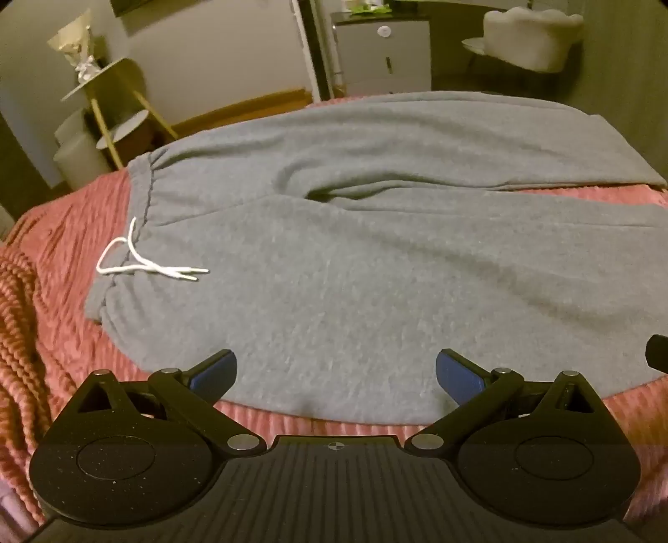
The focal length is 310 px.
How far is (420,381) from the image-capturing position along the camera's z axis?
206mm

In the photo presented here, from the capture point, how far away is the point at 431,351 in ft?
0.712

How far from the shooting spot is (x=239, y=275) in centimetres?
28.4

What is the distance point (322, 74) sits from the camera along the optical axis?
135.0 cm

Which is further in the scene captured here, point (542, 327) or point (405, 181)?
point (405, 181)

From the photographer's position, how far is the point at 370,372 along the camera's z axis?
0.216 m

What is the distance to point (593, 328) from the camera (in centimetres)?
20.4

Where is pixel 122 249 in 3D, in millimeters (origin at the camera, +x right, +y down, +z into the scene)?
(-280, -35, 340)

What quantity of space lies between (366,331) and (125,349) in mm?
229

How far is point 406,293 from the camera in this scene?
0.244m

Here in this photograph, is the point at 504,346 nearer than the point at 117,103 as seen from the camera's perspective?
Yes

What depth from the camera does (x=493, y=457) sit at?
2.06 inches

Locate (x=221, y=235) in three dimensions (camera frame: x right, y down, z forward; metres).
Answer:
(-0.120, -0.043, 0.313)

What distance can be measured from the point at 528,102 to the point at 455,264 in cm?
42.5

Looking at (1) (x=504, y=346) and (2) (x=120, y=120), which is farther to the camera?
(2) (x=120, y=120)

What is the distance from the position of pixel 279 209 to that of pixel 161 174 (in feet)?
0.835

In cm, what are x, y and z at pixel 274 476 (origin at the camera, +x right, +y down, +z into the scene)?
(-1.2, 3.9, 5.2)

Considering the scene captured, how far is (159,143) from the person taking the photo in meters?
1.780

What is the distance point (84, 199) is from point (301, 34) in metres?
1.255

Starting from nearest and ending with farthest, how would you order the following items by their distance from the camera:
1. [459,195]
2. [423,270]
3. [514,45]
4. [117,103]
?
[423,270] < [459,195] < [514,45] < [117,103]

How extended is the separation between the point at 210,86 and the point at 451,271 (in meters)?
1.932

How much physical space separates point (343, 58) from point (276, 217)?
48.45 inches

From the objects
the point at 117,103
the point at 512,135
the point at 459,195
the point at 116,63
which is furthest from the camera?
the point at 117,103
